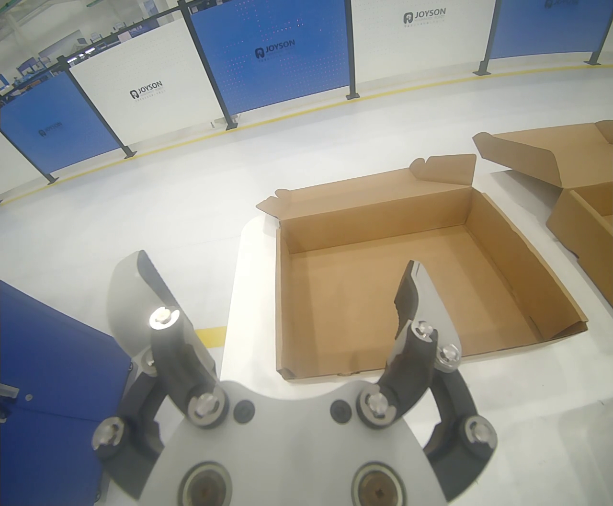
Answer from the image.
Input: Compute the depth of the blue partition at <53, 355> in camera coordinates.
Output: About 0.79 m
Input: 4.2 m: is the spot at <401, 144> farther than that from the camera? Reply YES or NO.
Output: NO
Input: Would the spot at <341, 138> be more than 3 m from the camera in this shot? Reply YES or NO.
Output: NO
